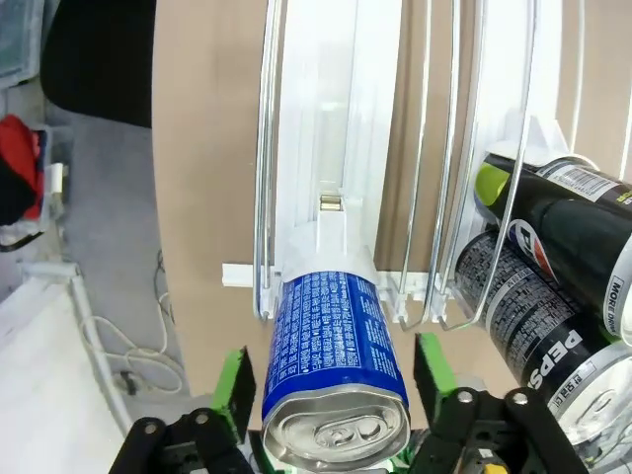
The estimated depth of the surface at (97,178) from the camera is 1095 mm.
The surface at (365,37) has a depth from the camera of 178 mm.
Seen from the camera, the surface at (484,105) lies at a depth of 191 mm.
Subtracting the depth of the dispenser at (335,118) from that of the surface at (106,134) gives 843 mm.
